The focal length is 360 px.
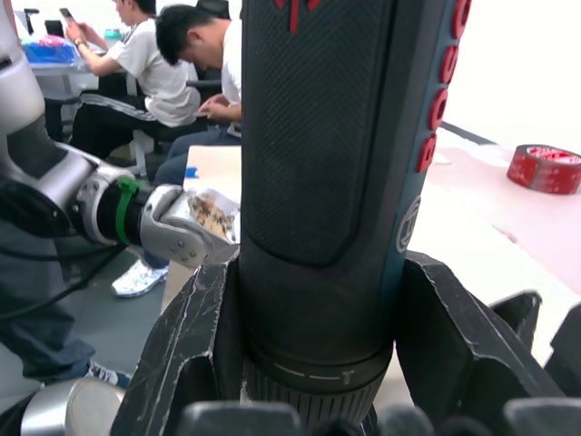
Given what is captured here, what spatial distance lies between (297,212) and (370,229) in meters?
0.013

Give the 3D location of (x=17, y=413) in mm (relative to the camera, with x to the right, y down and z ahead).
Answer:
(-241, 172, 311)

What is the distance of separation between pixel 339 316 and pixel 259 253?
0.020 metres

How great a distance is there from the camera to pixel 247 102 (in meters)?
0.063

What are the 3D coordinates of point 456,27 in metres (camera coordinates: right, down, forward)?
(0.025, -0.029, 0.055)

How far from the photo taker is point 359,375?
0.077 meters

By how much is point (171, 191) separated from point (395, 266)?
0.243 meters

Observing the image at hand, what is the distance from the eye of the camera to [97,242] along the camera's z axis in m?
0.300

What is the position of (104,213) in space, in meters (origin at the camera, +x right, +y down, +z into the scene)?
(-0.151, -0.003, 0.286)

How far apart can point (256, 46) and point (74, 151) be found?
0.994ft

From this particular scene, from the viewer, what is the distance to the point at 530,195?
0.549m

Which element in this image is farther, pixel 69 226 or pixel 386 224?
pixel 69 226

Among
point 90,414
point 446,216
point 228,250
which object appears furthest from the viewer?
point 446,216

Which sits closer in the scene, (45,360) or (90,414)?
(90,414)

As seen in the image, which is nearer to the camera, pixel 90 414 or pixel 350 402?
pixel 350 402

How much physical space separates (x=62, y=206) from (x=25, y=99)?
0.081 metres

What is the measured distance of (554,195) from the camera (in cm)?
55.5

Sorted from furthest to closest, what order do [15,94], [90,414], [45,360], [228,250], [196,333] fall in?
[45,360] → [90,414] → [15,94] → [228,250] → [196,333]

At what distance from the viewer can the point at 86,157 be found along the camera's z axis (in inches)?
11.97

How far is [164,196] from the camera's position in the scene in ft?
0.909

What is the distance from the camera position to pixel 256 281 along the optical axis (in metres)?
0.072

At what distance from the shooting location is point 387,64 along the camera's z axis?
0.170ft
